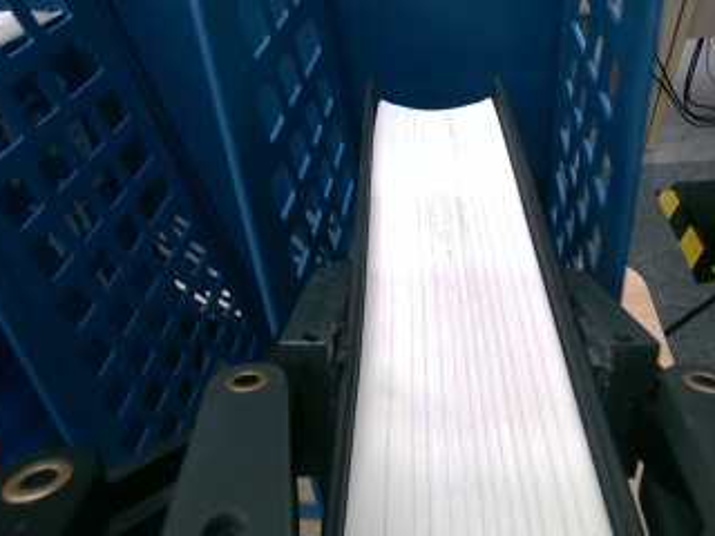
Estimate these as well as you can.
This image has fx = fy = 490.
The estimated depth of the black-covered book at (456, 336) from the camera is 8 cm.
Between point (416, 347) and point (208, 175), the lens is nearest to point (416, 347).
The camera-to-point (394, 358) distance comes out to 8 cm.
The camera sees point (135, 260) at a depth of 20 cm.
